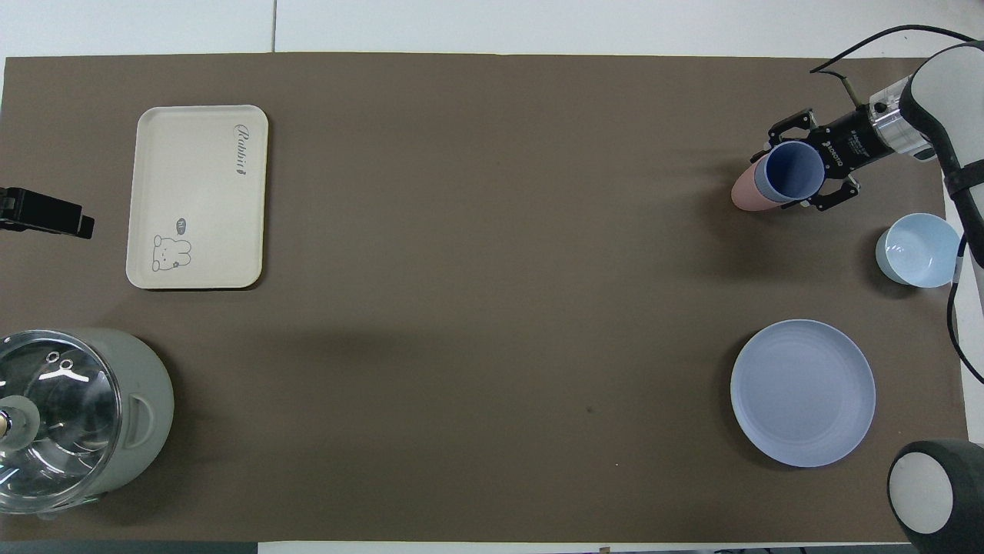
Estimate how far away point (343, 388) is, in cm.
84.2
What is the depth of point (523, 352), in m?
0.844
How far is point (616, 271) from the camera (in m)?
0.857
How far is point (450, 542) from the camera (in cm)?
81.2
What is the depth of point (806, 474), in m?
0.816
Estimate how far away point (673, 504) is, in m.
0.818
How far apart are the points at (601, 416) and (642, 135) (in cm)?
46.9
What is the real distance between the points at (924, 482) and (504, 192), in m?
0.635
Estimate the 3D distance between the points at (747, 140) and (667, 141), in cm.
13.5
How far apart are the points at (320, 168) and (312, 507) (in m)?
0.543
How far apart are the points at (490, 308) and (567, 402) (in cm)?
19.4
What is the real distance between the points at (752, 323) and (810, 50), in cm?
48.8
